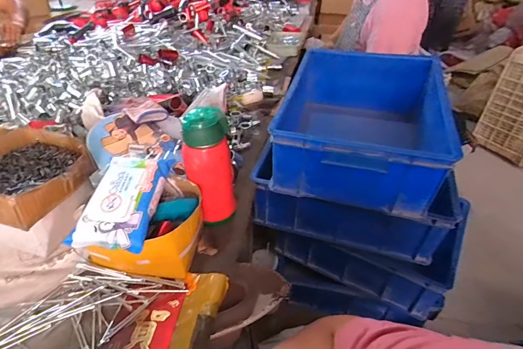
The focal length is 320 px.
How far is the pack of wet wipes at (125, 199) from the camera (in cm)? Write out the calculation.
Endpoints: (63, 243), (174, 159)
Physical size ≈ 20.6 cm
Size in pixels = √((174 − 63)² + (243 − 159)²) = 139 px
Depth = focal length × physical size ÷ size in pixels = 320 × 20.6 ÷ 139 = 47.4 cm
